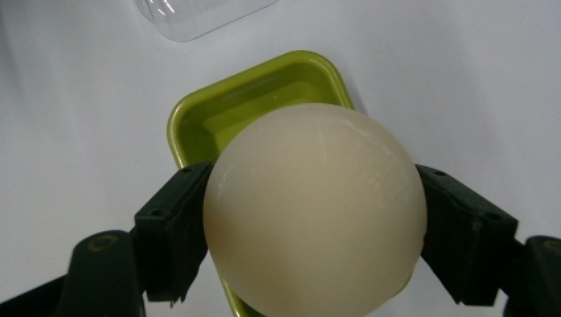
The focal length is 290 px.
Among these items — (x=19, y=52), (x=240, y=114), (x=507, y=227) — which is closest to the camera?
(x=507, y=227)

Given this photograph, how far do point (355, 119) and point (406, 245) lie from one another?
0.124ft

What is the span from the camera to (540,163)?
166 mm

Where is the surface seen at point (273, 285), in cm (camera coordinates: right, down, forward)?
(-0.2, 3.5, 7.8)

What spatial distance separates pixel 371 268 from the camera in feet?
0.25

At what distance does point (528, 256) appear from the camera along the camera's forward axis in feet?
0.20

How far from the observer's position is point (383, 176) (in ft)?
0.25

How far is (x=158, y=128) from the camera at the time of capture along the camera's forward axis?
0.18 m

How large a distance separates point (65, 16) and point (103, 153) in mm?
100

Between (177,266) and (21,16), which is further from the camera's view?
(21,16)

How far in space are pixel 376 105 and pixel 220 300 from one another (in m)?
0.15

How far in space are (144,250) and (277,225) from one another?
0.105ft

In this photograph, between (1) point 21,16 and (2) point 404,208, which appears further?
(1) point 21,16

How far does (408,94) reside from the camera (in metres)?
0.17

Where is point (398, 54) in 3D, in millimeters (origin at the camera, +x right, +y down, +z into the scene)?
(73, -64, 176)

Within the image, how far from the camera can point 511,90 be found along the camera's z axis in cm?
17.0

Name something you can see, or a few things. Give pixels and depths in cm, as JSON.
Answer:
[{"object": "cream-coloured round soap bar", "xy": [315, 209], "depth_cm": 7.5}]

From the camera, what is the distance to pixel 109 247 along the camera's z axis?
62 mm
